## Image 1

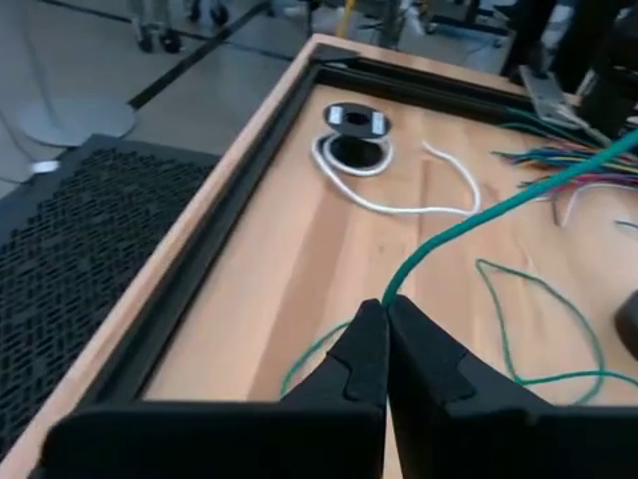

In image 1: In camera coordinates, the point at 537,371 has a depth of 0.269 metres.
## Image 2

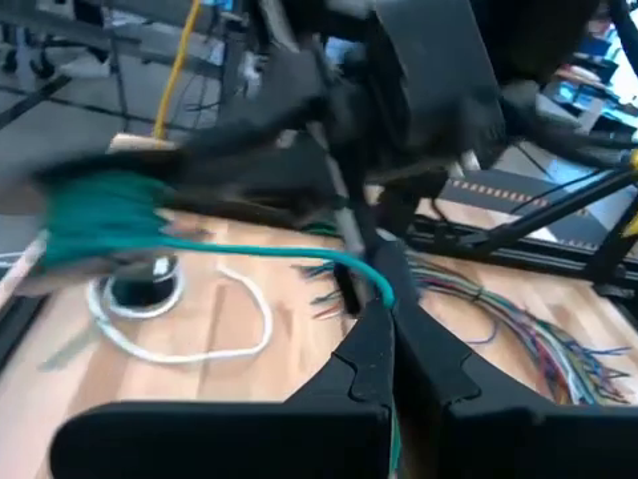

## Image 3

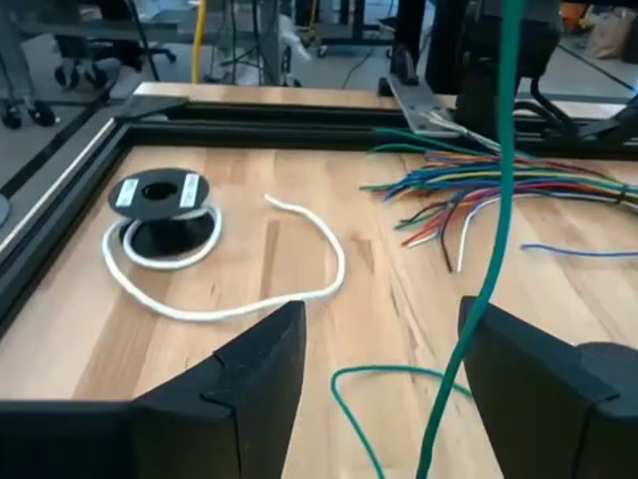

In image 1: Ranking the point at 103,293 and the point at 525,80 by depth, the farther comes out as the point at 525,80.
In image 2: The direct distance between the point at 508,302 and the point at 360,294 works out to 0.370 metres.
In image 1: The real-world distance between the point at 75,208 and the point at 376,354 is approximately 0.611 metres.
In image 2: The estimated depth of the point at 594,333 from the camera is 0.555 metres.
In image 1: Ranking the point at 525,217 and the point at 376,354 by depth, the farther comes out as the point at 525,217.
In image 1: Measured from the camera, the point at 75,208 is 0.585 metres away.
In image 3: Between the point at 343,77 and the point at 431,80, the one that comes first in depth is the point at 431,80.
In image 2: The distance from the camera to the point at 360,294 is 0.213 metres.
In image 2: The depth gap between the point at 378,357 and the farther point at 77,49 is 2.937 metres.
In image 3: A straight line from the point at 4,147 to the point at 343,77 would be 1.868 metres long.
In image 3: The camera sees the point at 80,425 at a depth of 0.035 metres.
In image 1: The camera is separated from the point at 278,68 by 2.384 metres.
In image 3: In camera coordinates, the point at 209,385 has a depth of 0.064 metres.
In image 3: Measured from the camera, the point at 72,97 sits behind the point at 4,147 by 0.465 metres.
